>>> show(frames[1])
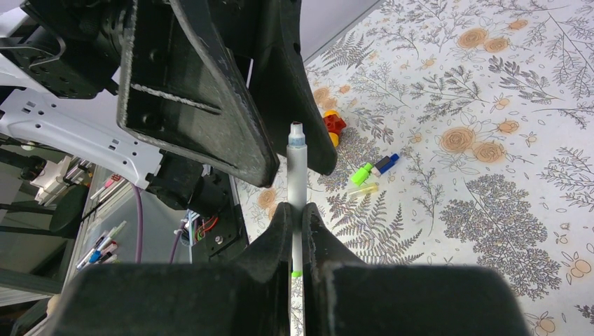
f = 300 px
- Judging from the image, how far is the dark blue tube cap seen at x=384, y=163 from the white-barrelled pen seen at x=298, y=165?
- Around 301 mm, point to point.
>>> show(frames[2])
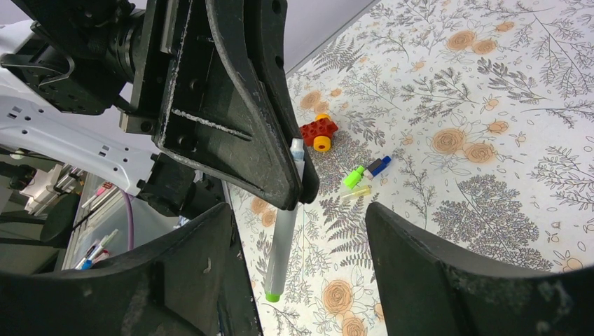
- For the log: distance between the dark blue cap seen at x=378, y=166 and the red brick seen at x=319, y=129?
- 120 mm or so.
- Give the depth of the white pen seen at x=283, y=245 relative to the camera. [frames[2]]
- Approximately 143 mm.
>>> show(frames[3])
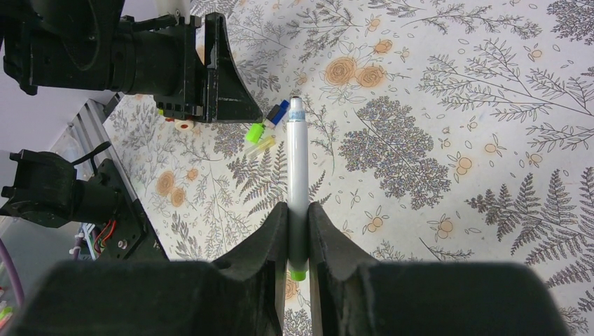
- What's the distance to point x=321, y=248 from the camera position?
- Estimated at 88 mm.
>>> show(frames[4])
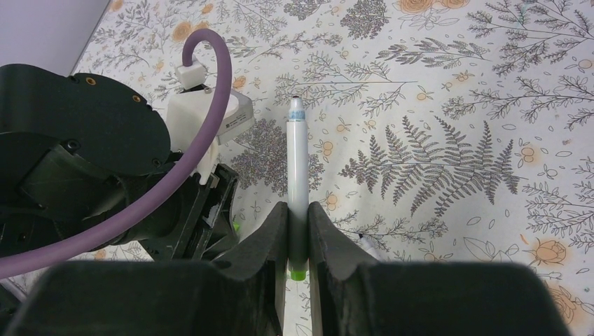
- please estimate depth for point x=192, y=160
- About 140 mm.
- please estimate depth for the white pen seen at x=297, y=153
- I'd say 130 mm.
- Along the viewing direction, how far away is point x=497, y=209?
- 255 mm.
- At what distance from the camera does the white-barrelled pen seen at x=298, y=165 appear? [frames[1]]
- Close to 132 mm.
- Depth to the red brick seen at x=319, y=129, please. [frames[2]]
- Its depth is about 480 mm.
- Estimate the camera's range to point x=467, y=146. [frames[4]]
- It's roughly 279 mm from the lens.
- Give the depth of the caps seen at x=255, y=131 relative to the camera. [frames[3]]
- I'd estimate 387 mm.
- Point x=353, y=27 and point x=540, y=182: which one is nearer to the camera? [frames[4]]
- Point x=540, y=182 is the nearer one.
